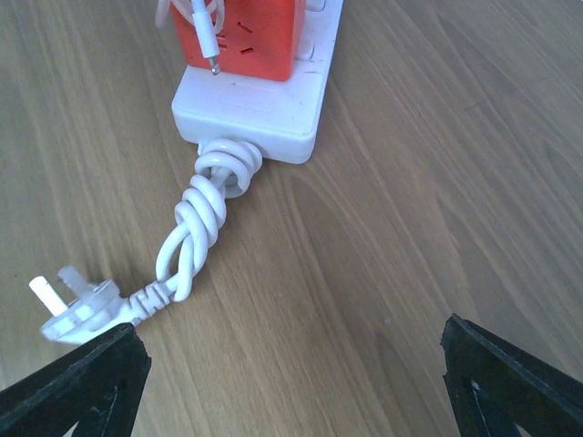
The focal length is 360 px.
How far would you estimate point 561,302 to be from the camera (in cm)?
19.5

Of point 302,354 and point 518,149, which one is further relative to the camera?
point 518,149

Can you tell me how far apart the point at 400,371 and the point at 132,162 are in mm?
184

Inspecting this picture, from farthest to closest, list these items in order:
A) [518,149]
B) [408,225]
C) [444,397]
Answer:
[518,149]
[408,225]
[444,397]

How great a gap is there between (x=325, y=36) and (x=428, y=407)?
20.9 cm

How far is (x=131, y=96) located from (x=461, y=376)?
0.748ft

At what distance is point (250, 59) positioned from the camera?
7.23 inches

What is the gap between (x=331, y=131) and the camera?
0.22 meters

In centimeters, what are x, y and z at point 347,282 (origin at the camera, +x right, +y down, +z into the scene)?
(2.9, 3.3, 18.9)

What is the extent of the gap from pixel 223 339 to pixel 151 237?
6.6 cm

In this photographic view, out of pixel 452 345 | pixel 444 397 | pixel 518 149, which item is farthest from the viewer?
pixel 518 149

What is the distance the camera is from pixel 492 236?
8.13 inches

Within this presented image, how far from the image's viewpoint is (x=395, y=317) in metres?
0.18

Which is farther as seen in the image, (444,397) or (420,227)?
(420,227)

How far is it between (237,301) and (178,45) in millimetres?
177

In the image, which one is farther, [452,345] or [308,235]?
[308,235]

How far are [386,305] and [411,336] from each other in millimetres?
19

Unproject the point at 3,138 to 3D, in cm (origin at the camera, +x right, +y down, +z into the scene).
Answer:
(-16.8, -4.7, 20.4)

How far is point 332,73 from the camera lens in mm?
242

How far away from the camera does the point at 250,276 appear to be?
187 millimetres

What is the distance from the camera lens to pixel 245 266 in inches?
7.42

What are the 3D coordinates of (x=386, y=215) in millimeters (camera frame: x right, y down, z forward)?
(54, -3, 206)

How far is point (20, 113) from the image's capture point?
0.694ft
